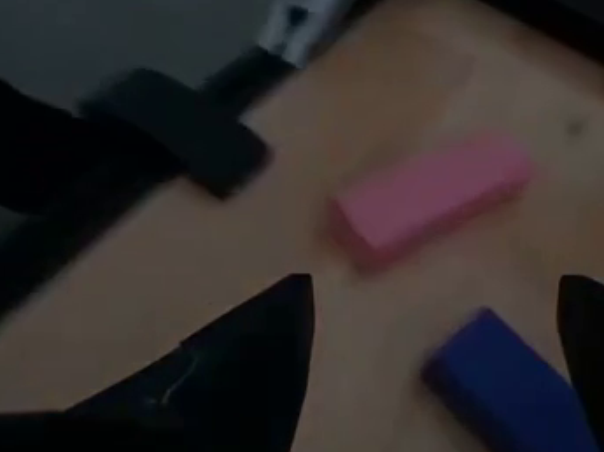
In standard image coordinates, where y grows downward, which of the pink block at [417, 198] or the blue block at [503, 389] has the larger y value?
The blue block.
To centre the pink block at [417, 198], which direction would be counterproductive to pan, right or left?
Left.
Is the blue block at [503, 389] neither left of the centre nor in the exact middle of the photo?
Yes.
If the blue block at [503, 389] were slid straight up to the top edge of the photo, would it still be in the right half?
Yes.
